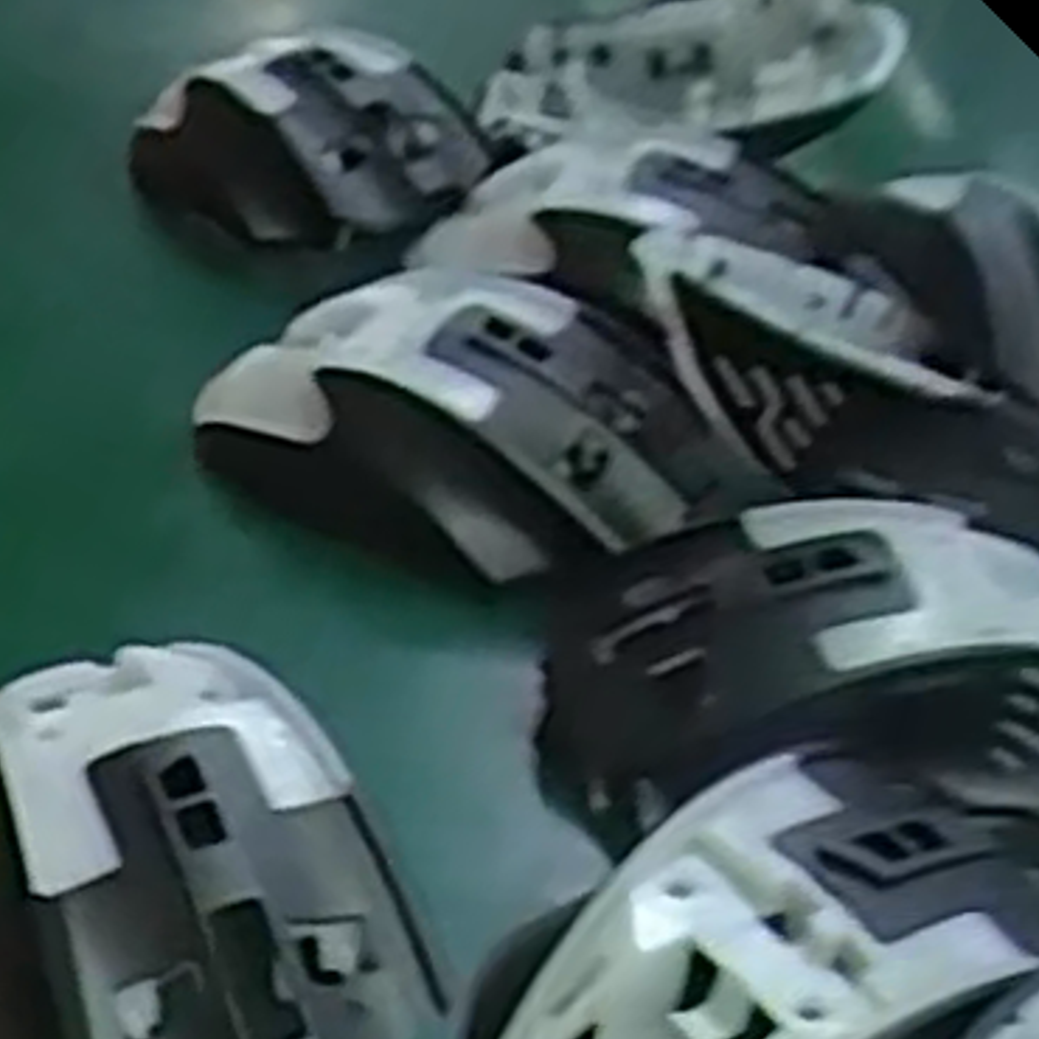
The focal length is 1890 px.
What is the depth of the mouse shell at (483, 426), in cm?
41.0
